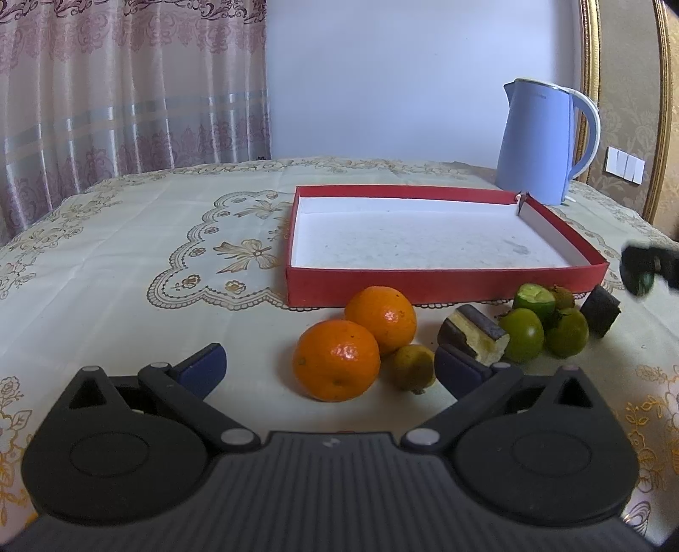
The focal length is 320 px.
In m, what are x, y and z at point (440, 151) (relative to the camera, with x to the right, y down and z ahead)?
(0.413, -0.447, 1.092)

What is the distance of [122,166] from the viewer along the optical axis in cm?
74.4

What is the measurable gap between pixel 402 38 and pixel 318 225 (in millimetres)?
1007

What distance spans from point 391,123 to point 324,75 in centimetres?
33.1

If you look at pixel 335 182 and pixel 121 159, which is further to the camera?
pixel 121 159

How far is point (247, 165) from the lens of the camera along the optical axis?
60.7 centimetres

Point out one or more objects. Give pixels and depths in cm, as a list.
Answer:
- light blue electric kettle (539, 142): 44.2 cm
- small yellow-brown fruit (413, 367): 15.8 cm

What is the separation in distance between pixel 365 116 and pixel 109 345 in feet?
3.839

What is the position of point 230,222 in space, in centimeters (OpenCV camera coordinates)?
(-11.9, -5.6, 35.9)

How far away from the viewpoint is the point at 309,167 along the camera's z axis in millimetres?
566

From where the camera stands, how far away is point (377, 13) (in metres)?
0.878

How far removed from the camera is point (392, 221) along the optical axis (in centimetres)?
35.6

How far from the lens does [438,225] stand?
35.2 centimetres

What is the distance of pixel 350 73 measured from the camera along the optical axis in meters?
1.042

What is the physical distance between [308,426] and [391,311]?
0.076 m

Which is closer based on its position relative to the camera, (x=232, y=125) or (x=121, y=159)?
(x=121, y=159)

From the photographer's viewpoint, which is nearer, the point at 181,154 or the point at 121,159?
the point at 121,159

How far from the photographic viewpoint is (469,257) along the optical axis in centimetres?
29.2
